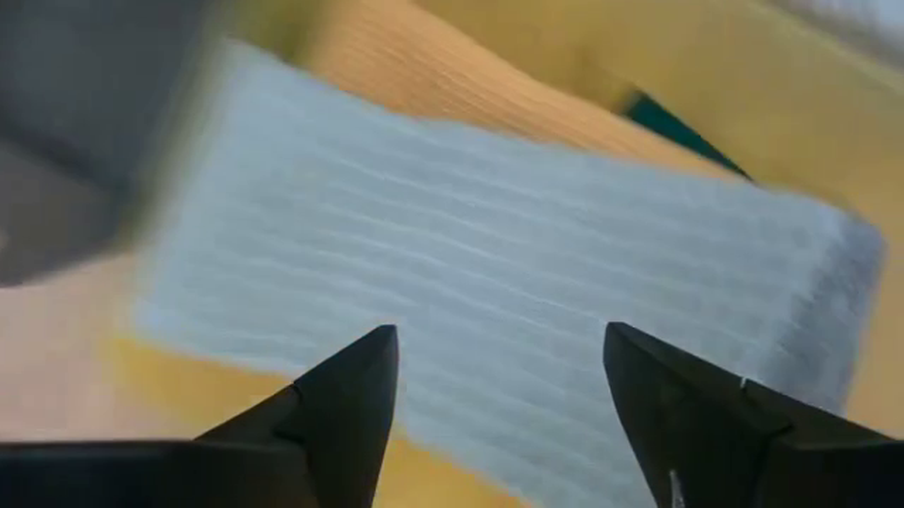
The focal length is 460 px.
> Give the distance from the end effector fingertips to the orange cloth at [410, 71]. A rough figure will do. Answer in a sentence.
Measured at the fingertips, my distance to the orange cloth at [410, 71] is 10 cm.
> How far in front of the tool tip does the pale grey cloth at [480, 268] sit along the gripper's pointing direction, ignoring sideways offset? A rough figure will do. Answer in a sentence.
Projected onto the approach axis, the distance from the fingertips to the pale grey cloth at [480, 268] comes to 3 cm.
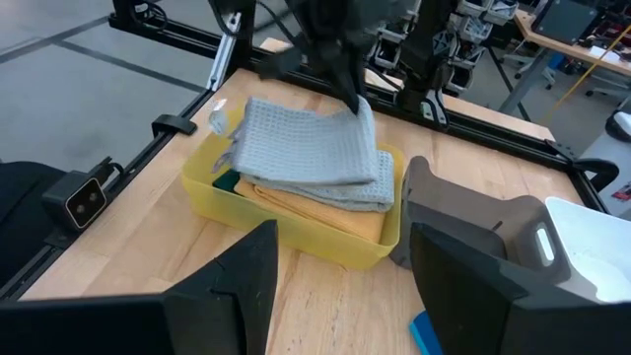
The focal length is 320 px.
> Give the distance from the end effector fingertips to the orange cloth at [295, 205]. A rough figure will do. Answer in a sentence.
Measured at the fingertips, my distance to the orange cloth at [295, 205] is 27 cm.
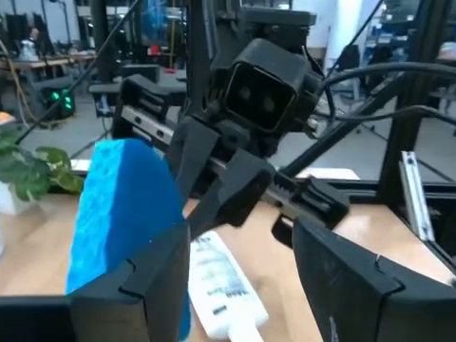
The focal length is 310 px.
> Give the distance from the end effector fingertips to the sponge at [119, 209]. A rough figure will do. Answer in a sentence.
Measured at the fingertips, my distance to the sponge at [119, 209] is 4 cm.
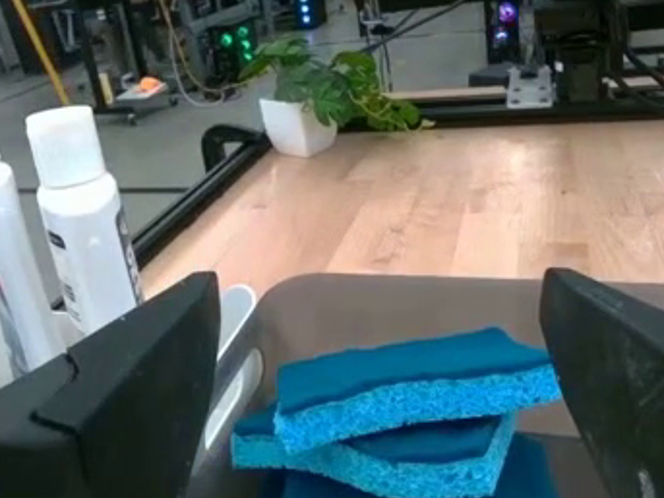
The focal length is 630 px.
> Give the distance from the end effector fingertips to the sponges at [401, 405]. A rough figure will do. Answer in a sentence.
Measured at the fingertips, my distance to the sponges at [401, 405] is 13 cm.
